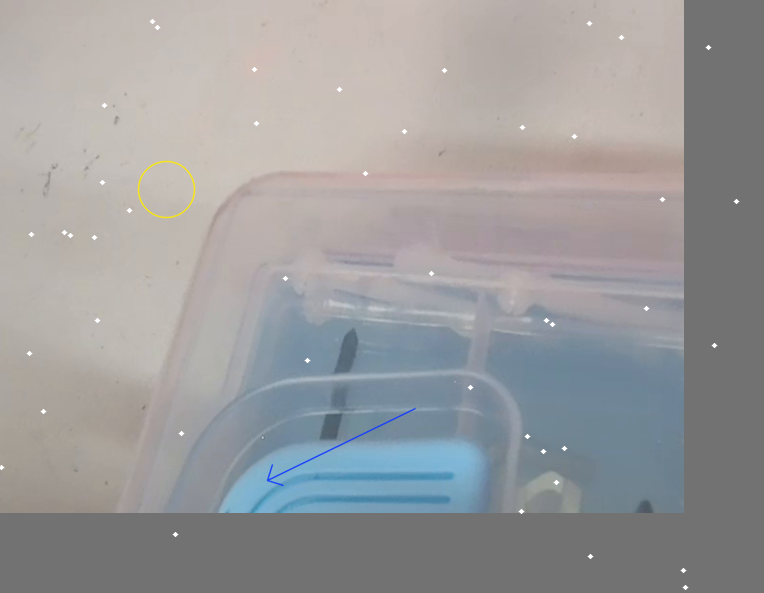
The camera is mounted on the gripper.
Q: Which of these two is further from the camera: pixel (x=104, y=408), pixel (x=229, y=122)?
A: Pixel (x=229, y=122)
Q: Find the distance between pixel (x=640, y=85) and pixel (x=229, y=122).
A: Roughly 20.3 cm
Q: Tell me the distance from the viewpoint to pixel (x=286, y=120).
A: Roughly 35.9 cm
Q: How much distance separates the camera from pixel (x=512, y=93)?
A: Roughly 32.8 cm
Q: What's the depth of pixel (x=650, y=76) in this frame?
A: Roughly 31.3 cm
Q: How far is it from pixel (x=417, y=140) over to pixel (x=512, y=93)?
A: Roughly 4.9 cm
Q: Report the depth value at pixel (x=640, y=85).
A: Roughly 31.2 cm
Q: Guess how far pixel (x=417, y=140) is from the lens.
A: Roughly 32.9 cm
